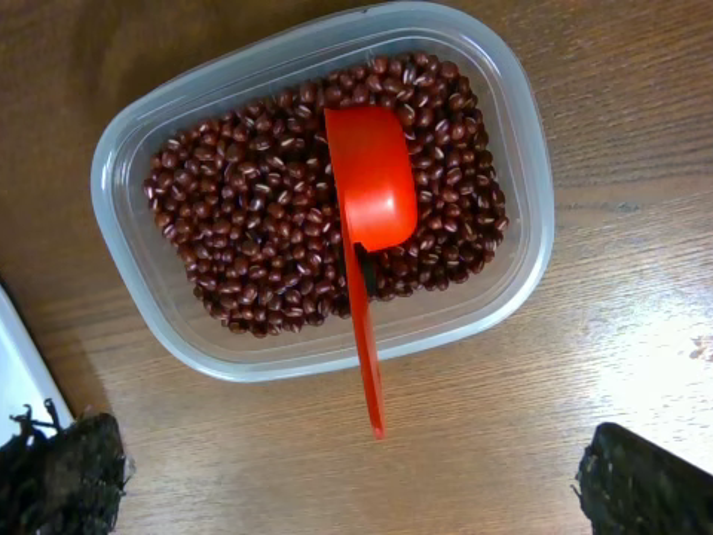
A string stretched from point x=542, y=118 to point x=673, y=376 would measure fifteen centimetres.
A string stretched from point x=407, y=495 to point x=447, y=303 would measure seventeen centimetres.
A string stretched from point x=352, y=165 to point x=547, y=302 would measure fourteen centimetres.
